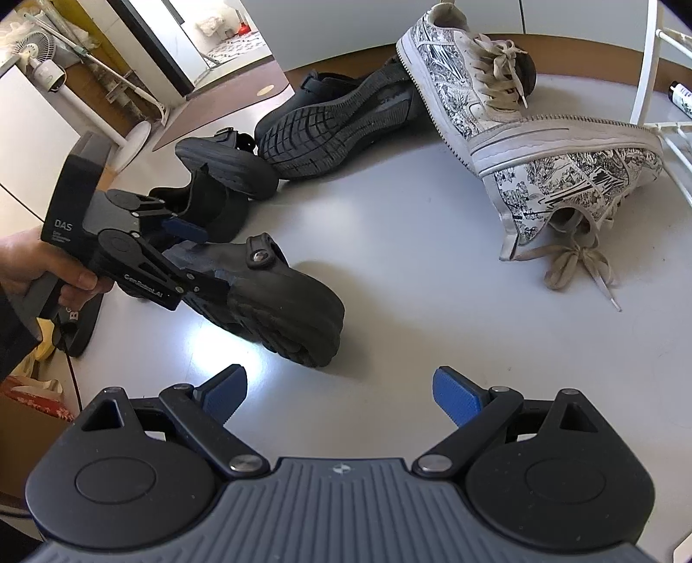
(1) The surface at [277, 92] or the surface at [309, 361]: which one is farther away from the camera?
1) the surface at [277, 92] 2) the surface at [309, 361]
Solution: 1) the surface at [277, 92]
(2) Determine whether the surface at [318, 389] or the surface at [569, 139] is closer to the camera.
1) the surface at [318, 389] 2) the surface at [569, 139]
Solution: 2) the surface at [569, 139]
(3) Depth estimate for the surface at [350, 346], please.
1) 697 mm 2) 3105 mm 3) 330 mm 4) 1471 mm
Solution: 3) 330 mm
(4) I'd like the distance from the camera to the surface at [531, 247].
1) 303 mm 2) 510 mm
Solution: 1) 303 mm
